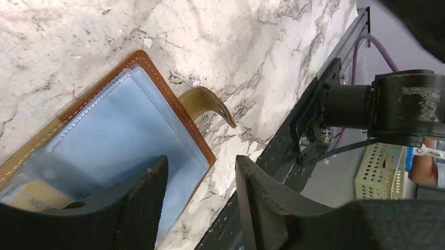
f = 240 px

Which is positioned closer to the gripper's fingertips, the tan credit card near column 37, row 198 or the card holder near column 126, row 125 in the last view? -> The card holder
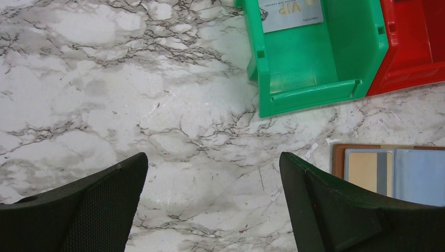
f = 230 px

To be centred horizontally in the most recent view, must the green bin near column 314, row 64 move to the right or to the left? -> Left
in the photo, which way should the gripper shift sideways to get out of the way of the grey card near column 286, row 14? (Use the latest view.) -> Left
